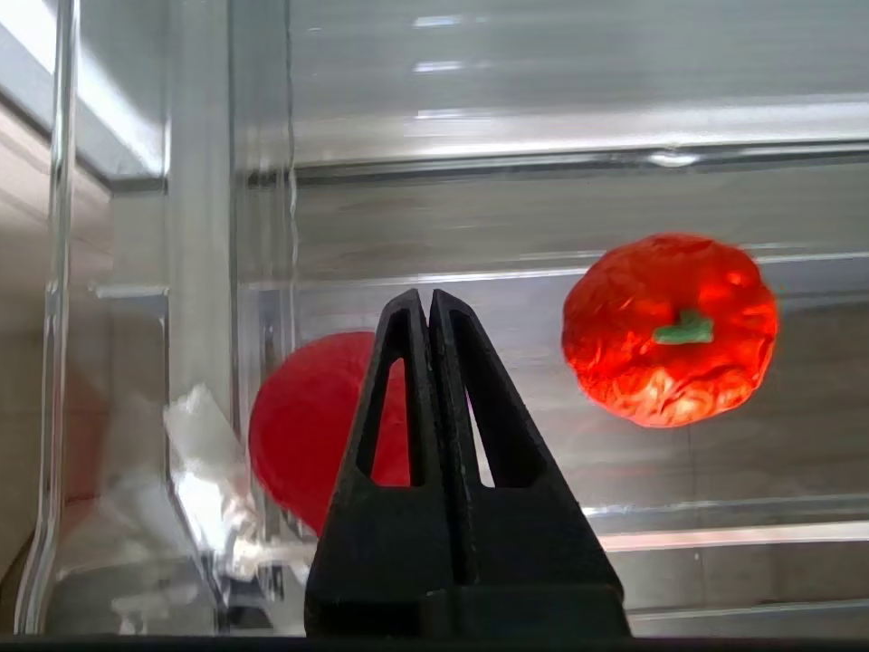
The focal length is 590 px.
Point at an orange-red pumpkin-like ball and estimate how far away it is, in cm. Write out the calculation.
Position in the image: (669, 330)
Opposite edges: (569, 363), (772, 296)
Size in the image = √((772 − 569)² + (363 − 296)²) = 214 px
Real size ≈ 7.2 cm
Depth = focal length × real size / size in the image = 590 × 7.2 / 214 = 19.9 cm
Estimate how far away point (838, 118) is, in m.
0.311
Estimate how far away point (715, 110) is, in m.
0.313
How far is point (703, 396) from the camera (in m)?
0.200
